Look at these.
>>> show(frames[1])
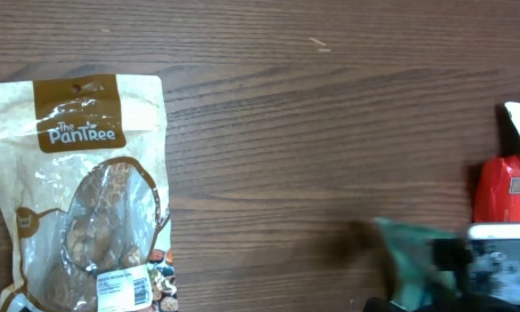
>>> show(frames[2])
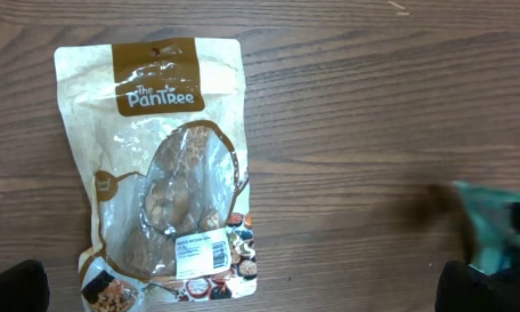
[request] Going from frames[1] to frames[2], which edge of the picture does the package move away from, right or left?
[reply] left
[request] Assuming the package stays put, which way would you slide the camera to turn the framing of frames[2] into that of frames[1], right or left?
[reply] right
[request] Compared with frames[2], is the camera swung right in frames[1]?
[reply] yes
